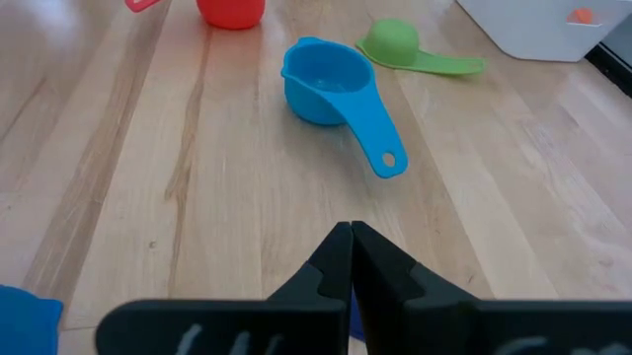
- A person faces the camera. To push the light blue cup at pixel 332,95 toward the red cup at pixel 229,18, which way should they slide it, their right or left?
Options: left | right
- right
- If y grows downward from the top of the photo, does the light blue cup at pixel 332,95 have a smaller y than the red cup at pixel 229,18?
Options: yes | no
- no
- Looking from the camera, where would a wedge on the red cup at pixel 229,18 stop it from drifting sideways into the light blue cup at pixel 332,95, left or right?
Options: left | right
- right
